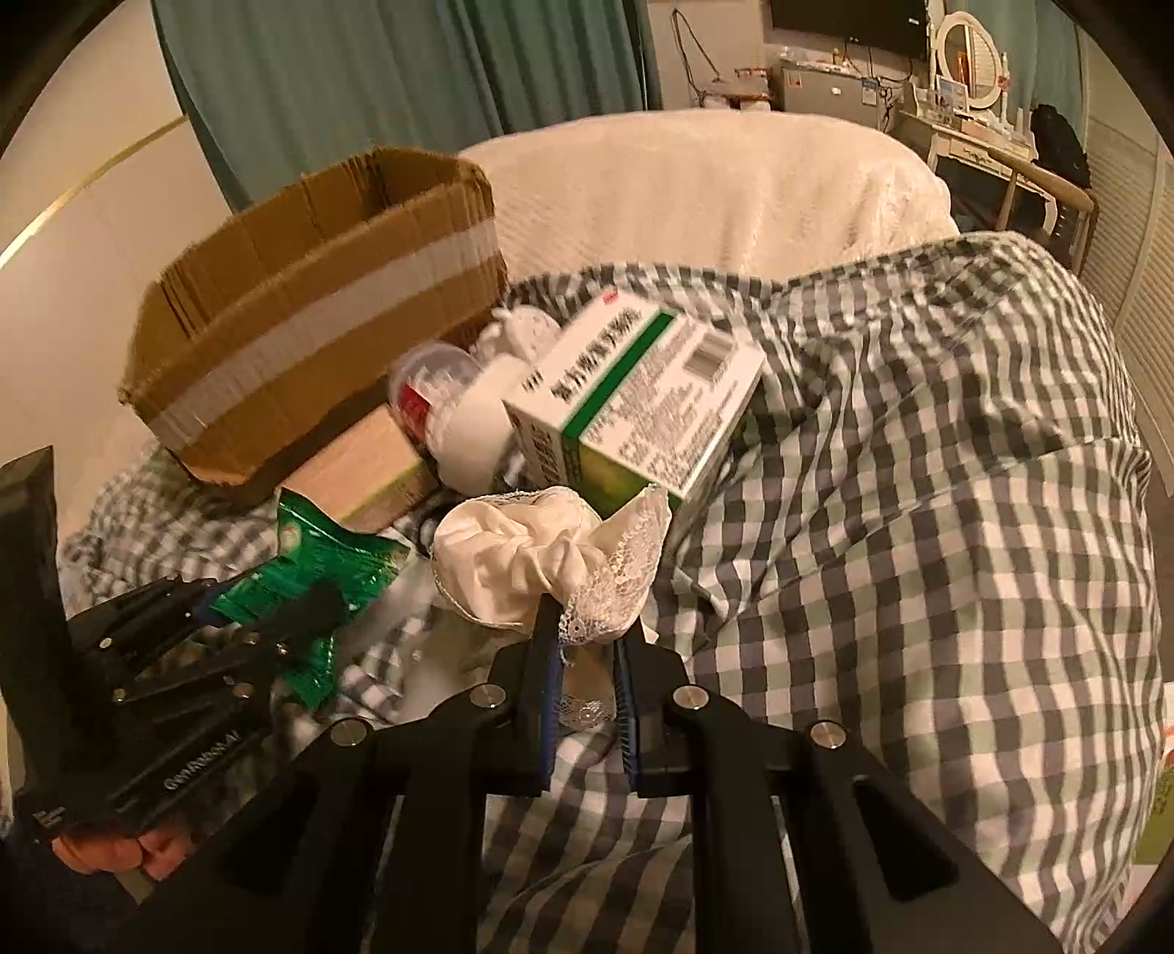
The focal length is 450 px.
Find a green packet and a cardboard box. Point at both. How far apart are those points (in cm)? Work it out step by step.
Green packet: pixel (315, 551), depth ≈ 16.3 cm
Cardboard box: pixel (642, 392), depth ≈ 15.8 cm
Gap across the image ≈ 14.6 cm
Depth gap = 16.3 - 15.8 = 0.5 cm
Straight-line distance = √(gap across the image² + depth gap²) = √(14.6² + 0.5²) = 14.6 cm
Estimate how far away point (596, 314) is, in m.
0.177
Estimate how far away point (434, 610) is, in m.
0.226
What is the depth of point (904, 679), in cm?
10.4
